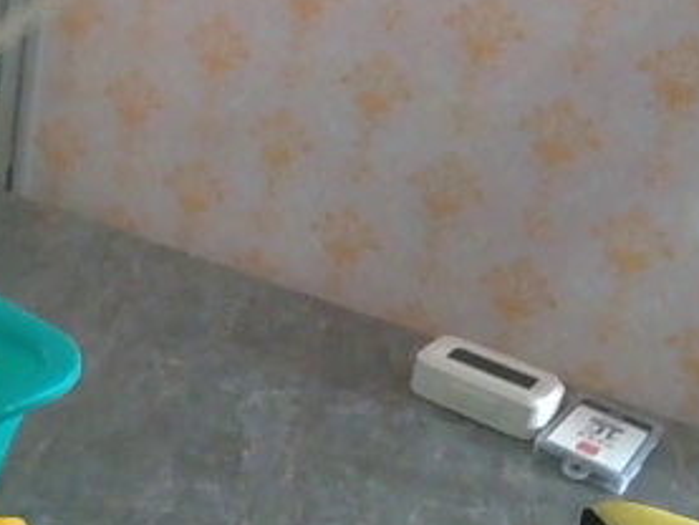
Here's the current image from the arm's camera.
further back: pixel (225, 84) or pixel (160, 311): Pixel (225, 84)
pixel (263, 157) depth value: 81.4 centimeters
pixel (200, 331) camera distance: 66.1 centimeters
